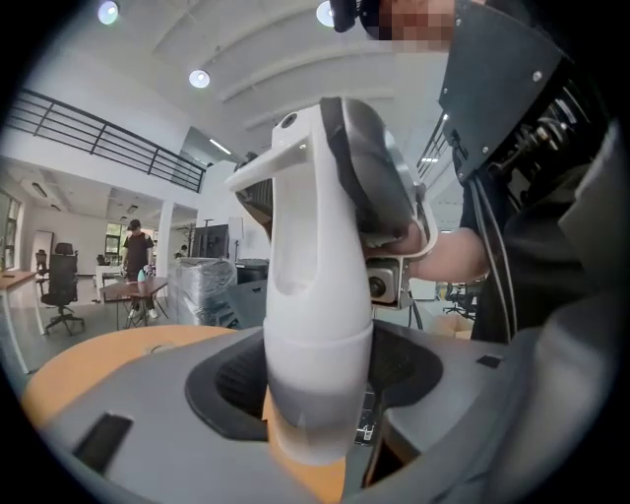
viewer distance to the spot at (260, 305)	1.22 metres
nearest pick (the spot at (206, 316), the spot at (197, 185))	the spot at (206, 316)
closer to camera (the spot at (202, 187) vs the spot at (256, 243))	the spot at (256, 243)
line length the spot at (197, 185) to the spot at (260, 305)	5.57 metres
